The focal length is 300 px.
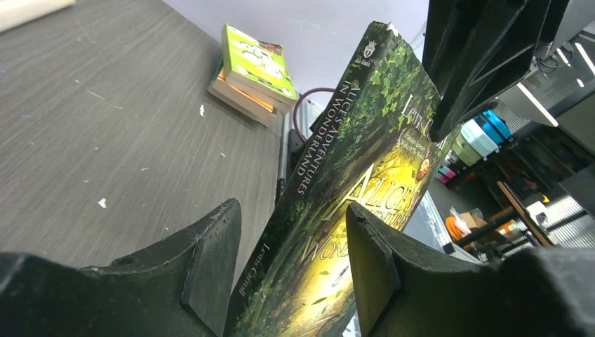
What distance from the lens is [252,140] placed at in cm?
51.9

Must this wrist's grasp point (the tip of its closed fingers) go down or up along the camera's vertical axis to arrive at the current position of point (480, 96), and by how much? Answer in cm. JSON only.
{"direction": "up", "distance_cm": 6.6}

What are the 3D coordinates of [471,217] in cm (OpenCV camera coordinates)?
(211.7, 57.8, 366.6)

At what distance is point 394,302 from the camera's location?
0.075 metres

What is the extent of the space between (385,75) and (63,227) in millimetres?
276

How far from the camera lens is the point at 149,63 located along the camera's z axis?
0.467m

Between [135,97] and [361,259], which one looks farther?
[135,97]

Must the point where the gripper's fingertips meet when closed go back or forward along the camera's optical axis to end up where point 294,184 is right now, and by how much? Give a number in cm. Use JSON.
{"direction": "back", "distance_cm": 1.8}

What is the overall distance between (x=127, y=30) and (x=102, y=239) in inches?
14.69

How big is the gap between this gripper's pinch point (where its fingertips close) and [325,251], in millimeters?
33

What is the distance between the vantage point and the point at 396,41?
0.119 metres

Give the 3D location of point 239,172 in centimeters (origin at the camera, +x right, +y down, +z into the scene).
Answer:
(-8.5, 0.3, 44.4)

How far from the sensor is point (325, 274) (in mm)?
175

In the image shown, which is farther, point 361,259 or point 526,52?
point 526,52

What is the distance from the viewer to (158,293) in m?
0.061

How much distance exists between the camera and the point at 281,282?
0.146 metres

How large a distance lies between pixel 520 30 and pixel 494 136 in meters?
4.468

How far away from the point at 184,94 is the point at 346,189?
40.8 centimetres

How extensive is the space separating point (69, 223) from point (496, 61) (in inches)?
13.35

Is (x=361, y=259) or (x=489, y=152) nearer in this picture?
(x=361, y=259)

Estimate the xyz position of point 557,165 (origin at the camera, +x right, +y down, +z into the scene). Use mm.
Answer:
(3326, -66, 3831)

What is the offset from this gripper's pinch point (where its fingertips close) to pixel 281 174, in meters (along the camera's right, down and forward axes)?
(-0.024, -0.011, 0.362)

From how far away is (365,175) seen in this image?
0.494 ft

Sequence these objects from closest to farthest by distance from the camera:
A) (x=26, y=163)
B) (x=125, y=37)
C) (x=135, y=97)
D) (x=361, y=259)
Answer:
(x=361, y=259), (x=26, y=163), (x=135, y=97), (x=125, y=37)

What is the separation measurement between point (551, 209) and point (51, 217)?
167.74 inches

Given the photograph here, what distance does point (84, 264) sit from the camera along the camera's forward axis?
0.795 feet

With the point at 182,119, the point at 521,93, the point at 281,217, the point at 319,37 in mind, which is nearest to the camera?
the point at 281,217
